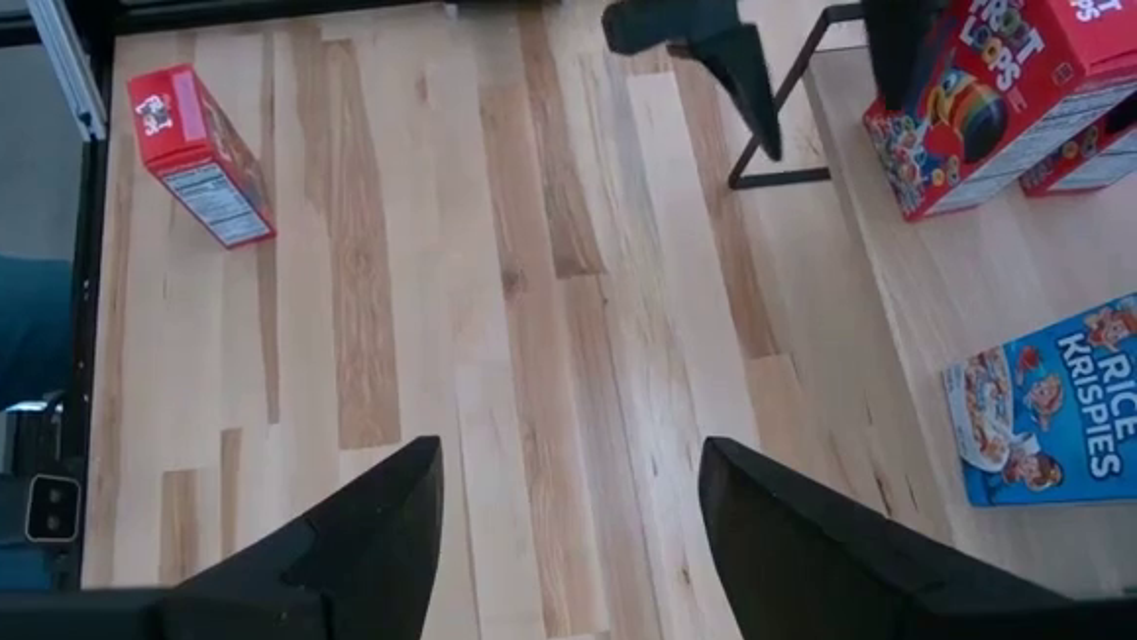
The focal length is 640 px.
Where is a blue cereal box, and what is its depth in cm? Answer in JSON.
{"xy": [1043, 391], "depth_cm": 26.6}
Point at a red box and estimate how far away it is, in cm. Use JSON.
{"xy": [197, 156], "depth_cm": 40.7}
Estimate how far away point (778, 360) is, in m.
0.488
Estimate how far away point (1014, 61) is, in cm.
27.0
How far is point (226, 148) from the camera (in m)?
0.444
